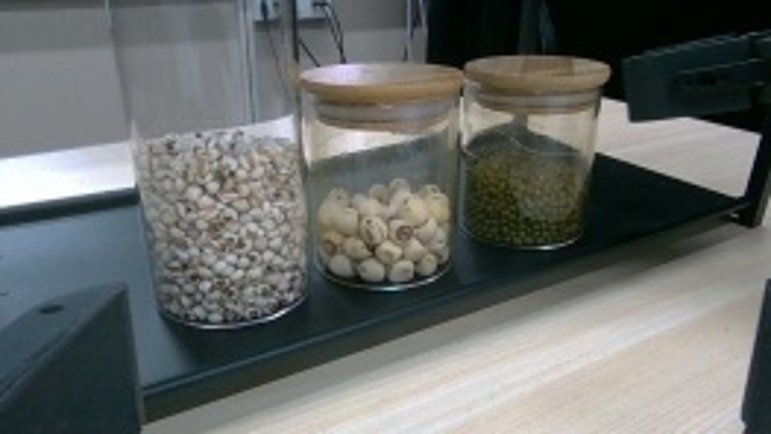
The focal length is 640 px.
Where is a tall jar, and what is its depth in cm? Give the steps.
Location: (200, 21)
Opposite edges: (128, 118), (295, 108)
Apparent size = √((295 - 128)² + (118 - 108)²) = 167 px
Actual size ≈ 6.1 cm
Distance from the camera = focal length · actual size / apparent size = 640 · 6.1 / 167 = 23.4 cm
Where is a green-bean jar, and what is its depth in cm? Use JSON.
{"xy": [529, 92], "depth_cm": 31.9}
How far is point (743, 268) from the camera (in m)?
0.364
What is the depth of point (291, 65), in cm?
24.3
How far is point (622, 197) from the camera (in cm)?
43.2
